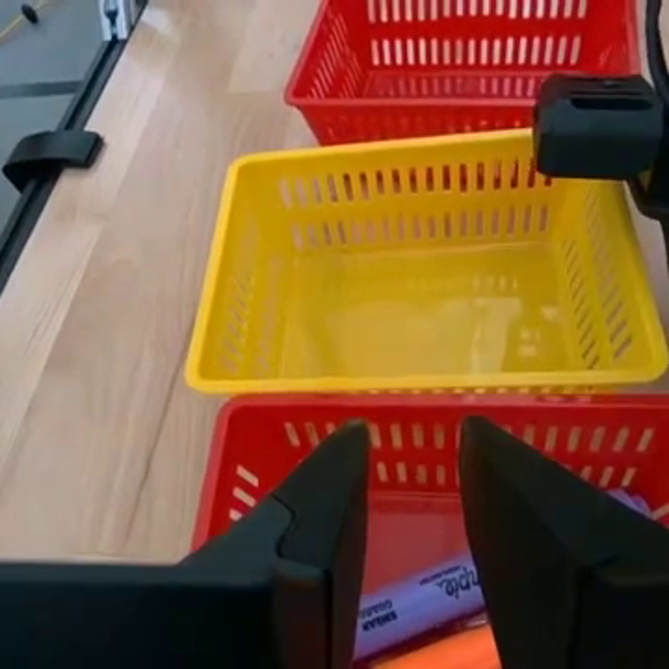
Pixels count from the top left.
Q: As seen in the picture, which way should the gripper move horizontally to make room between itself and the yellow tray at column 419, row 270?
A: left
Q: Looking at this image, if the gripper moves 38 centimeters forward, will the fingertips travel beyond the yellow tray at column 419, row 270? (yes/no)
A: yes
